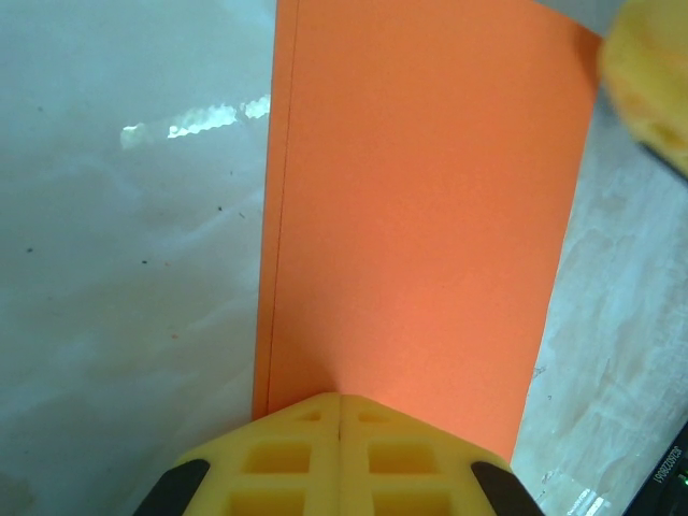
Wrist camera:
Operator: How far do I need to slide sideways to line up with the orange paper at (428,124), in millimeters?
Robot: right by 18 millimeters
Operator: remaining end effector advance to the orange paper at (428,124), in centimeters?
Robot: about 2 centimeters
